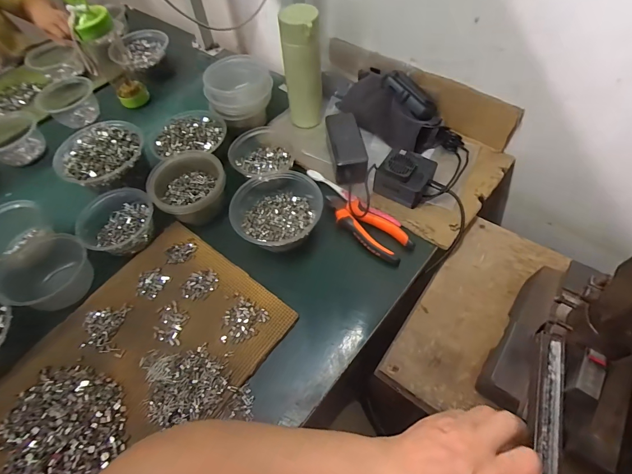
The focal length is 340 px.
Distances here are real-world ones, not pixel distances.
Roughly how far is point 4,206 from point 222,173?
0.37m

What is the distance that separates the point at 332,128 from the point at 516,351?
0.43m

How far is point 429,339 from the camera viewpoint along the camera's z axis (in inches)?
17.77

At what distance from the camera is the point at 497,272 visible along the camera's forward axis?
493mm

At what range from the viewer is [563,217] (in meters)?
0.60

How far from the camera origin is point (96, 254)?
1.593ft

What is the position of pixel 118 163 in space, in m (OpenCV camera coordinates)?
(-0.322, -0.120, 0.546)

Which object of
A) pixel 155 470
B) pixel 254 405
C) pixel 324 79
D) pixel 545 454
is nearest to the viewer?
pixel 155 470

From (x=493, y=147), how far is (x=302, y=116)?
1.145ft

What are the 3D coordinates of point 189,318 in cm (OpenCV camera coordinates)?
(-17.4, 11.3, 46.4)

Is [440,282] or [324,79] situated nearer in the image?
[440,282]

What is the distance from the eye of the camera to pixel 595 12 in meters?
0.40

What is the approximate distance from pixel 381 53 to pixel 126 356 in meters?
0.66

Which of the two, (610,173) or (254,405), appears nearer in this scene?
(254,405)

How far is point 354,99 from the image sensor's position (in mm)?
637

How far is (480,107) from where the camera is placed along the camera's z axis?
0.57 meters

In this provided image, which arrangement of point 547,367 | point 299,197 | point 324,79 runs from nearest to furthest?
point 547,367 < point 299,197 < point 324,79

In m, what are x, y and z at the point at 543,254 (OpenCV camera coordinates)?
(0.340, 0.026, 0.509)

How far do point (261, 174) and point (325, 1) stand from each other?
0.36 m

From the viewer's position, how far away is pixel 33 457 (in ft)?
1.21

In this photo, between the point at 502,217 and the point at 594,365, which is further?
the point at 502,217

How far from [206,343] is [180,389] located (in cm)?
5.9

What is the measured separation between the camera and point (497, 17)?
1.529 feet
